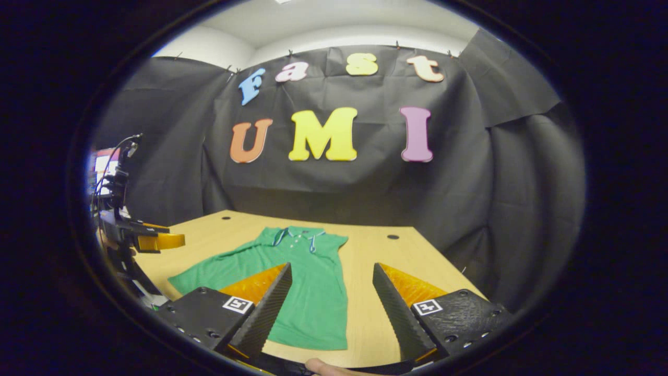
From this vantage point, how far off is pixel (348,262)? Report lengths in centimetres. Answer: 45.5 cm
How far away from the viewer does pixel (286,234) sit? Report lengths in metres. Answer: 0.634 m
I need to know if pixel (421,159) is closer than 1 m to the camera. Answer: yep
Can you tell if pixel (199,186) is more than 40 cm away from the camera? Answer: yep
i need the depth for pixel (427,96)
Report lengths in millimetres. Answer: 650 mm
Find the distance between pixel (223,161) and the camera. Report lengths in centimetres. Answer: 88.8 cm
